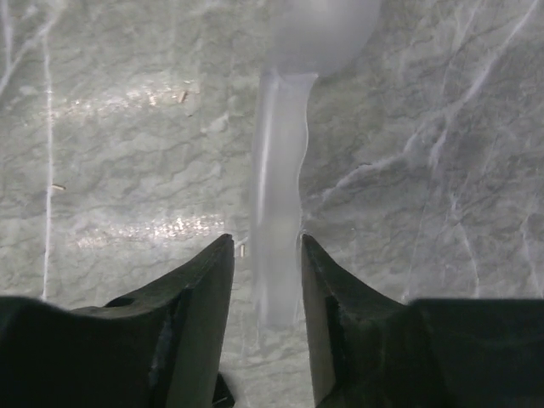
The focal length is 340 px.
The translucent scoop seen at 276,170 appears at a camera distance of 19 cm.
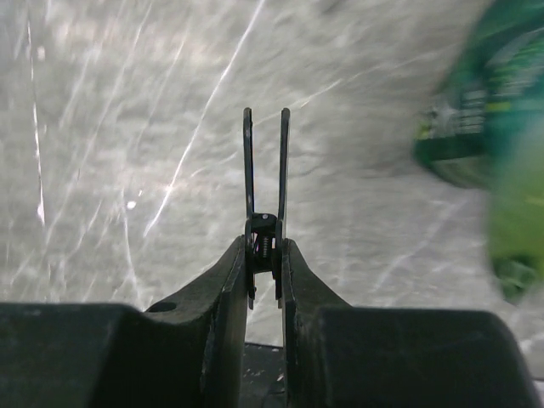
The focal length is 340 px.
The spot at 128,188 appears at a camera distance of 30 cm.
